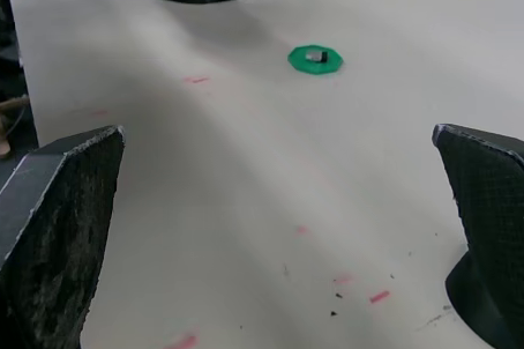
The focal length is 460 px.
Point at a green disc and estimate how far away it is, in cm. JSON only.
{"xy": [315, 58], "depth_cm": 38.4}
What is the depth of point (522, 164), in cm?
7.2
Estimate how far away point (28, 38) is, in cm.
44.2
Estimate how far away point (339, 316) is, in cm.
20.7
